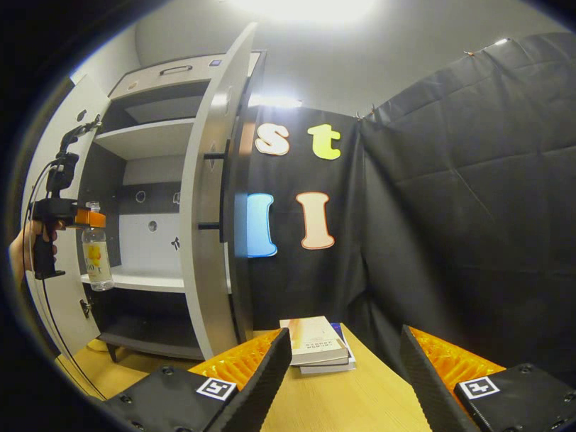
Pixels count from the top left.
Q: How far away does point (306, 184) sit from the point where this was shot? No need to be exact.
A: around 108 cm
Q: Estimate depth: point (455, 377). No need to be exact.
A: around 5 cm
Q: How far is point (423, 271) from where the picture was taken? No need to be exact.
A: around 72 cm
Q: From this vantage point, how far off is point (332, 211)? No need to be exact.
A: around 110 cm
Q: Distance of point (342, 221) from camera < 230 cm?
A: yes
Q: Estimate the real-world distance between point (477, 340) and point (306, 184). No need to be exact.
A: around 105 cm
